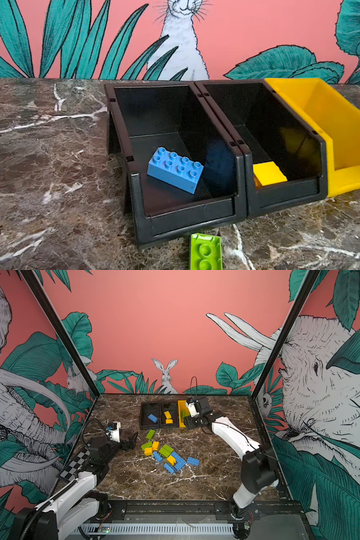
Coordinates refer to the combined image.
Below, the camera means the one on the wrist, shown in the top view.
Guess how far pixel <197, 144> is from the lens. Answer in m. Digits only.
0.359
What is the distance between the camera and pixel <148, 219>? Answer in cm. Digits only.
24.8
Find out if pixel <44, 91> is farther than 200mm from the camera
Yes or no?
yes
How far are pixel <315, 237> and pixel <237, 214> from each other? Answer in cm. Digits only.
11.6
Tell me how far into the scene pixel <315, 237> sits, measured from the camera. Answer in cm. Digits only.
32.3
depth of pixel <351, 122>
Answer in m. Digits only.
0.416
